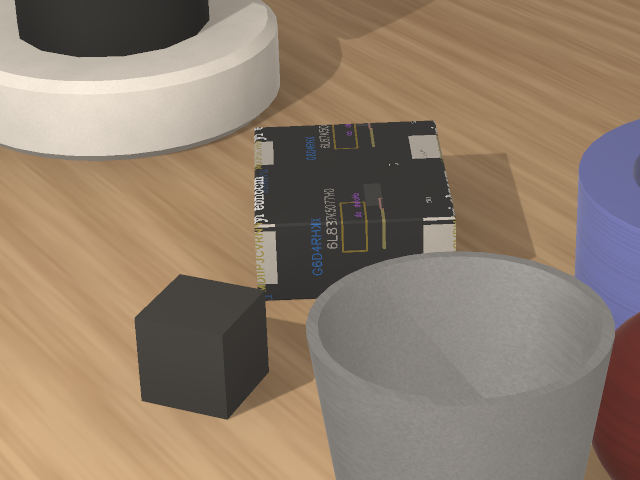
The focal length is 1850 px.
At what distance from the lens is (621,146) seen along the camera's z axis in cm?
63.7

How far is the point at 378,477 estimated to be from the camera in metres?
0.45

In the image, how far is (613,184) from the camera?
0.61 m

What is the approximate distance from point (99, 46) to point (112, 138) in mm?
41

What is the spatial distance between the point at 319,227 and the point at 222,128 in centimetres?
14.3

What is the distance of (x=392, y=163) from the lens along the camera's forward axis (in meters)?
0.67

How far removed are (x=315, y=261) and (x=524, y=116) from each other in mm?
177

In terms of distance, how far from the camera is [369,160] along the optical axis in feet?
2.22

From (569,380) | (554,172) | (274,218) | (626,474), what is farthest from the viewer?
(554,172)

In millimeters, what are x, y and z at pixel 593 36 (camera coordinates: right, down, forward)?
(127, -95, 861)

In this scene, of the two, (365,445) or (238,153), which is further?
(238,153)

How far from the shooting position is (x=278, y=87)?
80.5cm

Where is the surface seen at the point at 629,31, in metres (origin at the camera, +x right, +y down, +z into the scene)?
(0.144, -0.097, 0.865)

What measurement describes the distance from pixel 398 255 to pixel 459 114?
0.16m

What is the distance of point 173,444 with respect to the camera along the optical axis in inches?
22.38

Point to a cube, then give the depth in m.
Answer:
(202, 346), 0.571 m

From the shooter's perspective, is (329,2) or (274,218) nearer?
(274,218)

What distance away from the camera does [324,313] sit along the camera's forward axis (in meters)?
0.48
